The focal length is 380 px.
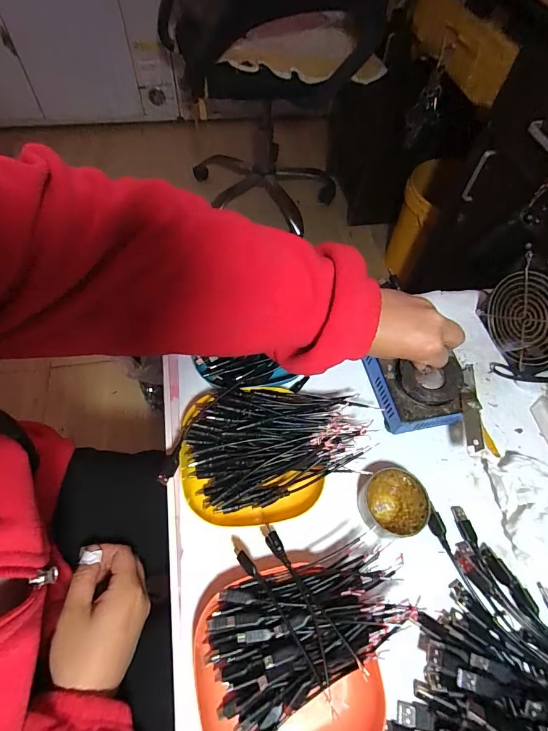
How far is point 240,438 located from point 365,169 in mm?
1374

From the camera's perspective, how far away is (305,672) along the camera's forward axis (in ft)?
0.976

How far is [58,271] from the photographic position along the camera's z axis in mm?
259

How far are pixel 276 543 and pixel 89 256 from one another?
0.272 meters

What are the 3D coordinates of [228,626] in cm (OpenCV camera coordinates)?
(-3.6, 20.9, 30.5)

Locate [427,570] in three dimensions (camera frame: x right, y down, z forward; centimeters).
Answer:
(14.9, 19.8, 36.7)

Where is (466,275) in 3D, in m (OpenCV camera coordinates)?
(0.323, -0.152, 0.638)

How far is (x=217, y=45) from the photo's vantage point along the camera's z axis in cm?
93.8

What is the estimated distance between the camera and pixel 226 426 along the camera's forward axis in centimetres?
38.0

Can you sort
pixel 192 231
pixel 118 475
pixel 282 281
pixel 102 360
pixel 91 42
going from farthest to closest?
1. pixel 91 42
2. pixel 102 360
3. pixel 118 475
4. pixel 282 281
5. pixel 192 231

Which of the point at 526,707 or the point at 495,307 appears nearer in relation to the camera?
the point at 526,707

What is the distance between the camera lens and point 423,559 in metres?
0.373

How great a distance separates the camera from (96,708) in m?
0.273

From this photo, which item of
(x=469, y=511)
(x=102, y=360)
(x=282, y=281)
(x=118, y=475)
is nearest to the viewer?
(x=282, y=281)

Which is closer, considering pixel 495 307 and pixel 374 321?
pixel 374 321

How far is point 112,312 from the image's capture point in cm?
29.3

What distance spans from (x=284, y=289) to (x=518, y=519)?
319 millimetres

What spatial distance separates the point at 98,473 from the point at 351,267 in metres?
0.388

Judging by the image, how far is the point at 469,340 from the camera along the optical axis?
0.515m

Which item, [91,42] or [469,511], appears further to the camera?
[91,42]

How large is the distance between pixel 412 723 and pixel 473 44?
3.303 feet

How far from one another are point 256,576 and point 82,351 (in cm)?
24.5

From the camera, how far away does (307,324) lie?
0.331m
